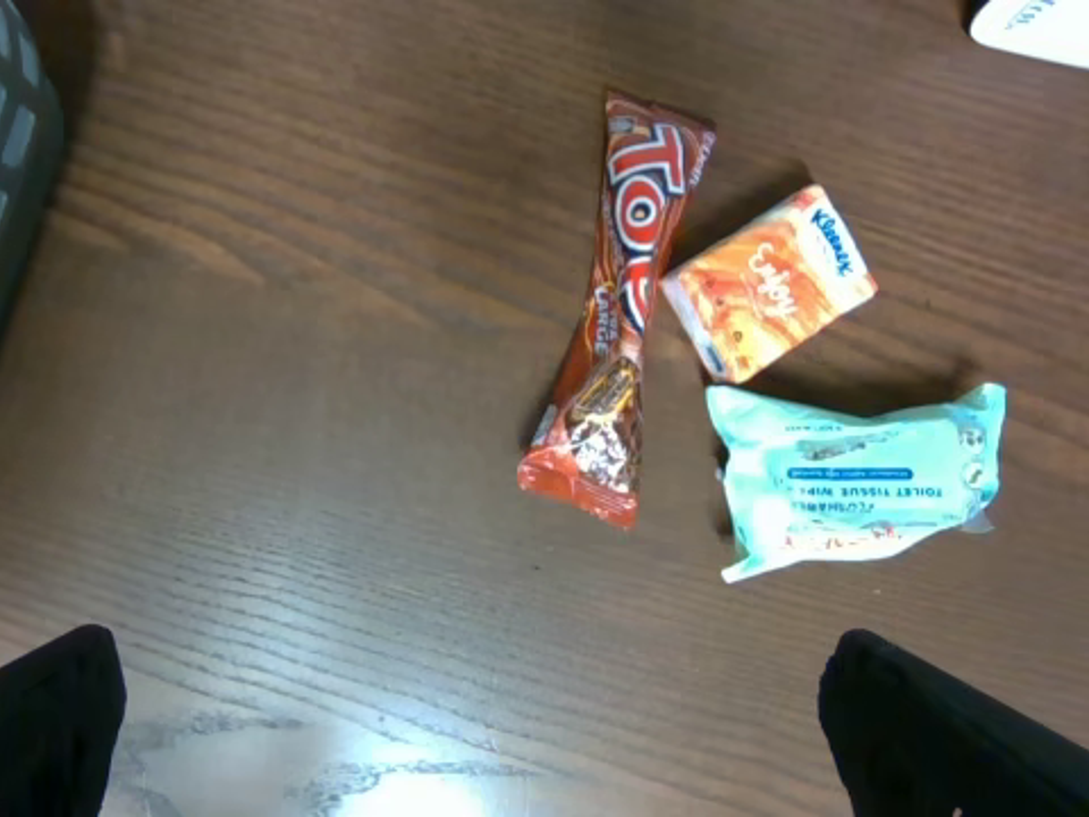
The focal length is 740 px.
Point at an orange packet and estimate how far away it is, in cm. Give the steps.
Location: (758, 293)
Opposite edges: (690, 337), (849, 237)
Span in pixels = √((849 - 690)² + (337 - 237)²) = 188 px
Real span ≈ 7.5 cm
Distance = focal length × real span / span in pixels = 740 × 7.5 / 188 = 29.5 cm
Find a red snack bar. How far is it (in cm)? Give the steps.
Location: (581, 461)
Opposite edges: (574, 504), (668, 109)
Span in pixels = √((668 - 574)² + (504 - 109)²) = 406 px
Real span ≈ 17.2 cm
Distance = focal length × real span / span in pixels = 740 × 17.2 / 406 = 31.3 cm
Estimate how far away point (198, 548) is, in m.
0.319
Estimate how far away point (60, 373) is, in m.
0.315
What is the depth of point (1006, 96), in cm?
33.1
